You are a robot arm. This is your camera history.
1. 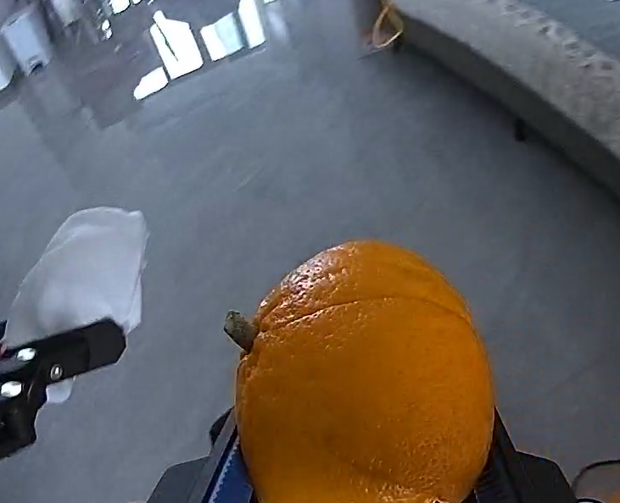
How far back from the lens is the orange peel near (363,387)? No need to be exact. Around 9 cm.
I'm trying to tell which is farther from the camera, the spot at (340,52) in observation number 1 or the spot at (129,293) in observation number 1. The spot at (340,52) in observation number 1.
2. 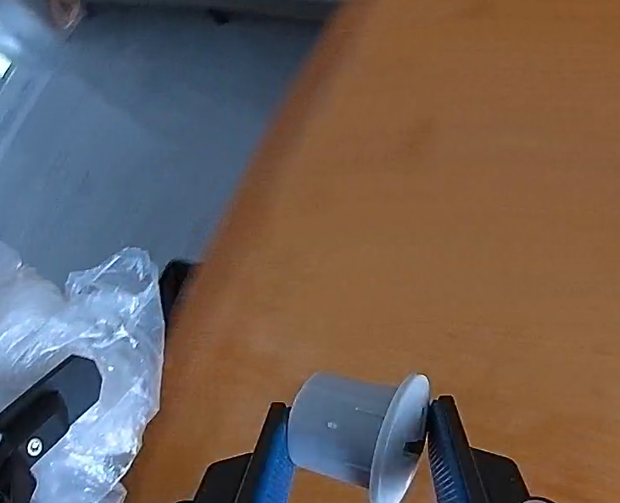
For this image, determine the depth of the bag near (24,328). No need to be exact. Around 14 cm.
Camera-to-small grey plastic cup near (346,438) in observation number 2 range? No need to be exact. Around 10 cm.
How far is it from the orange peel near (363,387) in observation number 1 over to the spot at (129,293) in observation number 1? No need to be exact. Around 14 cm.
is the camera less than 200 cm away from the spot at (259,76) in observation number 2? Yes.
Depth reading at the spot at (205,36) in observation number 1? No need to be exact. Around 243 cm.
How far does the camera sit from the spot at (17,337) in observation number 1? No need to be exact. Around 18 cm.
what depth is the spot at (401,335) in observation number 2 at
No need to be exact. Around 19 cm.
